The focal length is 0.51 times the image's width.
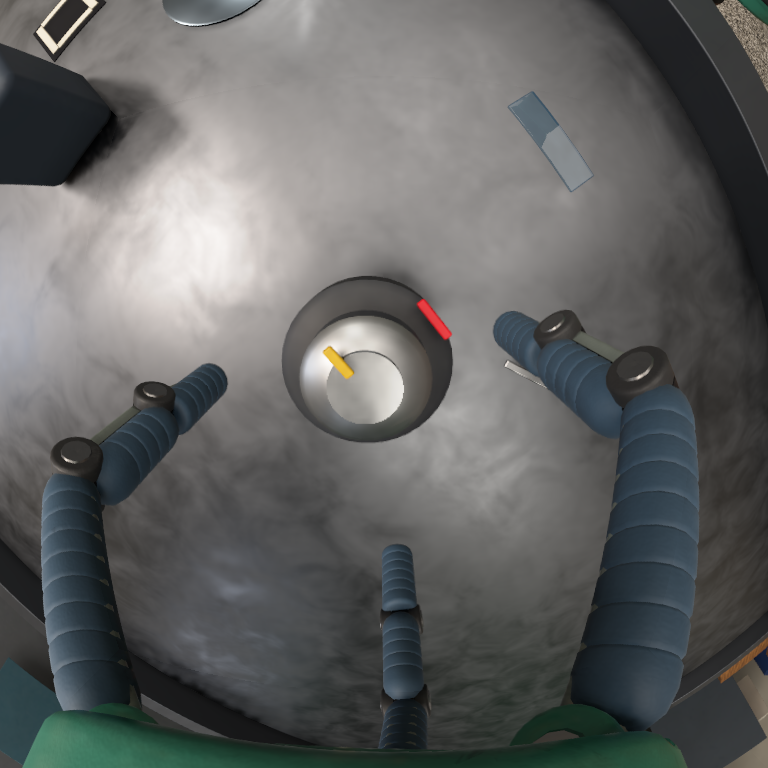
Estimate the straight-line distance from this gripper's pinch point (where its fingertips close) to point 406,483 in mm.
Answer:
161

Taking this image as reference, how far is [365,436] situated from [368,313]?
7.2cm

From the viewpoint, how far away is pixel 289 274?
0.830 feet

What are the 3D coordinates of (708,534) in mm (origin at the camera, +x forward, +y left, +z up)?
(363, -425, -197)

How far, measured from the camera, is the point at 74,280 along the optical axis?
0.806 feet

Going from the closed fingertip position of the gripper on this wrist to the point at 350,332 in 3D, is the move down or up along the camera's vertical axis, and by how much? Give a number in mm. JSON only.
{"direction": "up", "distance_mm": 49}

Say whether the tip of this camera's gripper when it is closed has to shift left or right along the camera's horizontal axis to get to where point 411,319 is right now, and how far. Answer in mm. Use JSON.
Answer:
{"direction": "right", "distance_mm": 22}

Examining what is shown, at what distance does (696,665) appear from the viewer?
0.547 meters

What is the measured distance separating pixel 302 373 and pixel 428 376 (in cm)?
7.1

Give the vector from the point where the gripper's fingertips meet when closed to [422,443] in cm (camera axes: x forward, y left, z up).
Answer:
(13.4, -3.5, -2.5)

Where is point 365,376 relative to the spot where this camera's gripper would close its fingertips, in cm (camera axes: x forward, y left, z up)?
(4.3, 0.5, 2.5)

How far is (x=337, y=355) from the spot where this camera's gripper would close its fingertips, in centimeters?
5.3

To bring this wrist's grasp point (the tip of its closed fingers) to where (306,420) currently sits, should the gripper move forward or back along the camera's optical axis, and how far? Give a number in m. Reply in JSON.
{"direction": "forward", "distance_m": 0.126}

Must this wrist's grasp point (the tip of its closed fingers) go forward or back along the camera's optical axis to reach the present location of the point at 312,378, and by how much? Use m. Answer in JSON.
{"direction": "forward", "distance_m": 0.050}

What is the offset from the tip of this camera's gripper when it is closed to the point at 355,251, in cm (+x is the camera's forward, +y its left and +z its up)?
(8.3, 1.4, 10.9)

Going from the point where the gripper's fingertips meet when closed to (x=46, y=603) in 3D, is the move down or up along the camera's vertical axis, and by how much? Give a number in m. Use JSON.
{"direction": "down", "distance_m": 0.019}

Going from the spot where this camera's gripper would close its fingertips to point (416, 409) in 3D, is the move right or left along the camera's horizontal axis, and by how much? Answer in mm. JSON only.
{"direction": "right", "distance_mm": 24}

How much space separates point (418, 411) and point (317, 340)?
0.231ft

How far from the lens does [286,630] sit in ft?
1.278

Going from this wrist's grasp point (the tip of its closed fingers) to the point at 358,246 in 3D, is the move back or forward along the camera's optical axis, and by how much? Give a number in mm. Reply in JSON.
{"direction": "forward", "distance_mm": 82}
